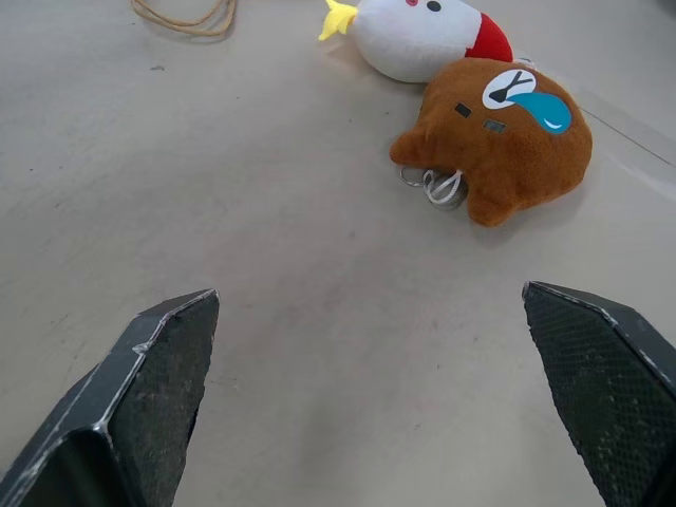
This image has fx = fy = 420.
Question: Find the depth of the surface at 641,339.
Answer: Around 2.6 inches.

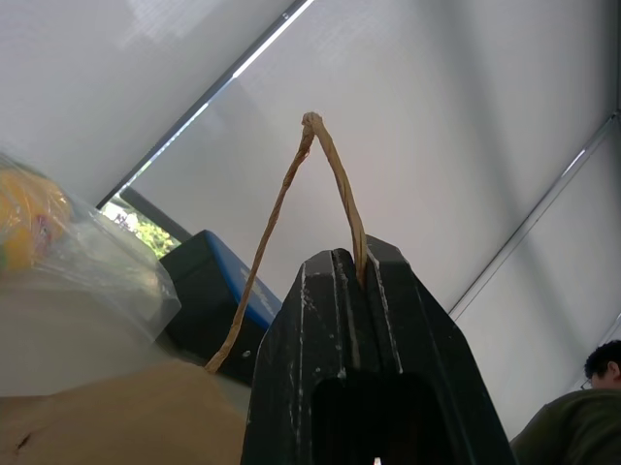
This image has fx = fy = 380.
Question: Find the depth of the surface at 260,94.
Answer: Around 32.5 inches.

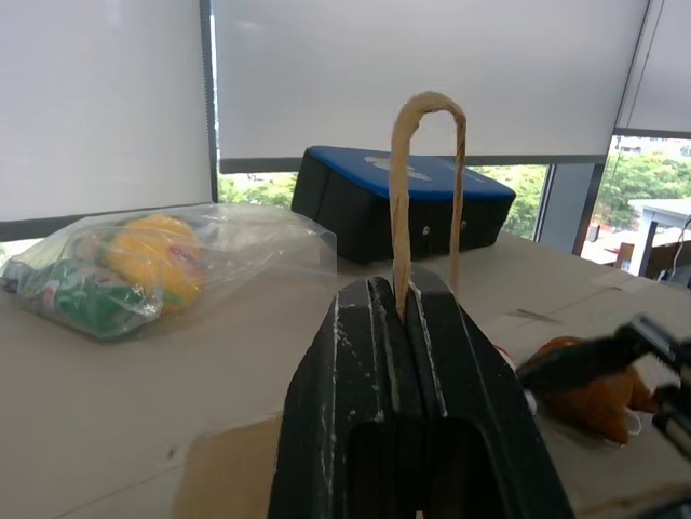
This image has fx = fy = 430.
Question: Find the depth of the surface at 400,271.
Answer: Around 3.2 inches.

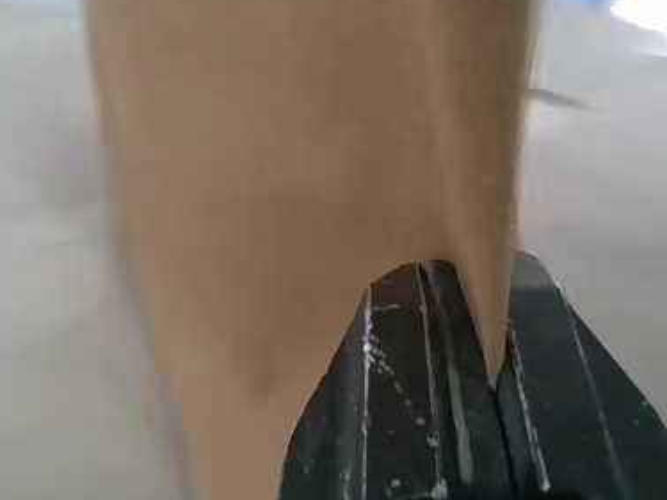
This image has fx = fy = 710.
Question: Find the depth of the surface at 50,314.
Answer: Around 8.8 inches.

